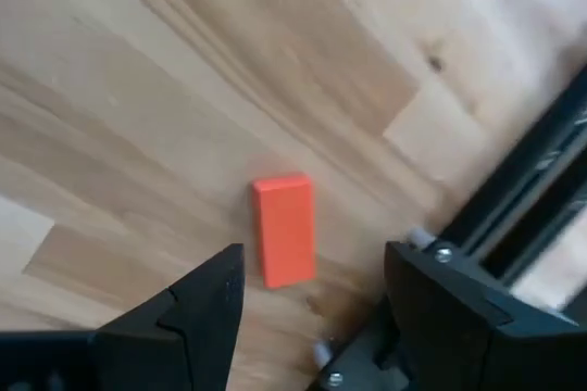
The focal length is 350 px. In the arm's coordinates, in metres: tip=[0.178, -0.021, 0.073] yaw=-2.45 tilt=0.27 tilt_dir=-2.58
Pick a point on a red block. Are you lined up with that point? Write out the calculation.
Red block: at (286, 234)
Going straight down, the gripper lands at: (259, 169)
Error right in the picture ≈ 0.012 m
Error up in the picture ≈ -0.034 m
Picture right, in the arm's axes = (cos(yaw), sin(yaw)) = (cos(-2.45), sin(-2.45)) = (-0.770, -0.638)
Picture up, in the arm's axes = (-sin(yaw), cos(yaw)) = (0.638, -0.770)
Move = error right * picture right + error up * picture up = 0.012 * (-0.770, -0.638) + (-0.034) * (0.638, -0.770) = (-0.031, 0.019) m
Goal = tip + move = (0.178, -0.021) + (-0.031, 0.019) = (0.147, -0.002) m
Length of the move = sqrt((-0.031)^2 + 0.019^2) = 0.036 m
Lined up (within 0.02 m)? 0.036 >= 0.02, so no
